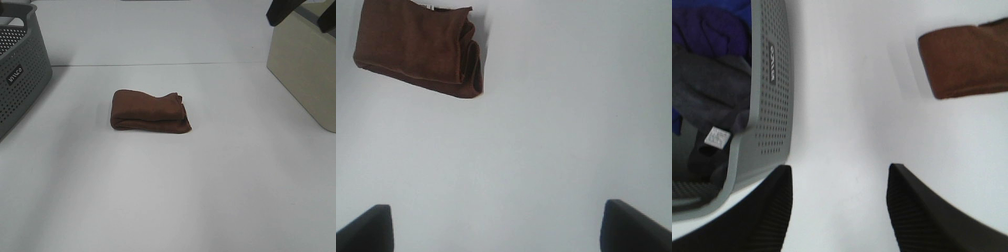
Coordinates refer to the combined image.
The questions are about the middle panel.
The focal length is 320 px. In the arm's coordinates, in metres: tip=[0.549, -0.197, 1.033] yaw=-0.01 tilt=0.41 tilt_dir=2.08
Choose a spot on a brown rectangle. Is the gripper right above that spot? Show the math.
Brown rectangle: pixel (418, 48)
Spot straight below the gripper: (537, 164)
Gap right in the image ~ -0.148 m
Gap up in the image ~ 0.145 m
Image right, in the arm's axes = (cos(yaw), sin(yaw)) = (cos(-0.01), sin(-0.01)) = (1.000, -0.010)
Image up, in the arm's axes = (-sin(yaw), cos(yaw)) = (0.010, 1.000)
Move = gap right * image right + gap up * image up = -0.148 * (1.000, -0.010) + 0.145 * (0.010, 1.000) = (-0.147, 0.146) m
Goal = tip + move = (0.549, -0.197) + (-0.147, 0.146) = (0.402, -0.051) m
Distance to move = sqrt((-0.147)**2 + 0.146**2) = 0.207 m
Lined up (within 0.02 m)? 0.207 >= 0.02, so no
